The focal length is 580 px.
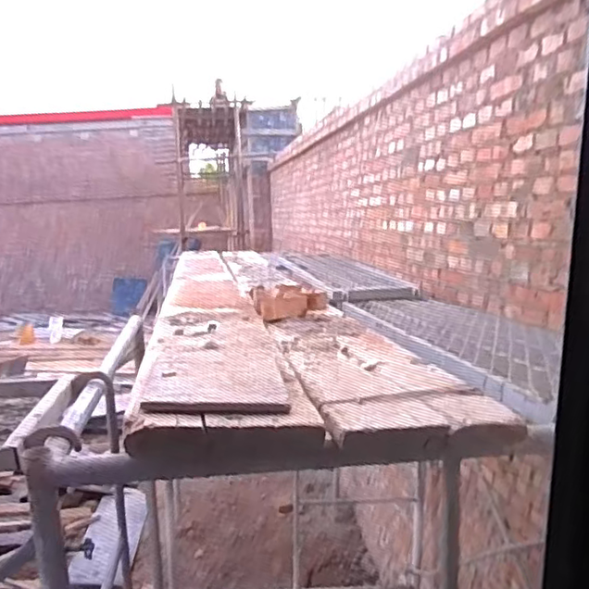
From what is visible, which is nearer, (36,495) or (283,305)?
(36,495)

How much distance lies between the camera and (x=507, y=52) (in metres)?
2.018

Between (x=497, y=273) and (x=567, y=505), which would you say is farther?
(x=497, y=273)

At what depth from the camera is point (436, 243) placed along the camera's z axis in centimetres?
262.7

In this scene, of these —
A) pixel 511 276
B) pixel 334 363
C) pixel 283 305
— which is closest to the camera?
pixel 334 363

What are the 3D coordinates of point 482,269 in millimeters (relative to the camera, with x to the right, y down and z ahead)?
(679, -78, 2208)

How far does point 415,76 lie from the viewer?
2633mm

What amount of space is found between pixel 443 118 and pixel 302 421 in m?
1.994

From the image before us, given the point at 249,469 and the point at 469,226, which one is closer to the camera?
the point at 249,469

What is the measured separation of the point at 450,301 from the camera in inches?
95.03

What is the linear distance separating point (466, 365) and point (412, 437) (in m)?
0.479

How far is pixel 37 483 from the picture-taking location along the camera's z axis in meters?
0.758

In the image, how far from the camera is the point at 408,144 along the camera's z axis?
112.50 inches

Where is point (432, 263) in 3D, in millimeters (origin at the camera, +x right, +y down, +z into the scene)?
(604, -125, 2682)

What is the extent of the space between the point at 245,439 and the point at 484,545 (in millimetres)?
1859

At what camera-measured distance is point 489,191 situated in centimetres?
217.1

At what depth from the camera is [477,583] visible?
226.6 cm

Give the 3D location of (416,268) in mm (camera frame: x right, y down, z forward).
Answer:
(563, -111, 2815)

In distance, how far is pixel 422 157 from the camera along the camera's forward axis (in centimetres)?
270.4

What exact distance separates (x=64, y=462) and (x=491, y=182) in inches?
71.81

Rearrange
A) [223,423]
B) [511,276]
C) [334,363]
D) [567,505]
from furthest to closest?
[511,276], [334,363], [223,423], [567,505]

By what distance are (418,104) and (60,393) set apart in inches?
84.82

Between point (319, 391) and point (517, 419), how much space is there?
29.8 centimetres
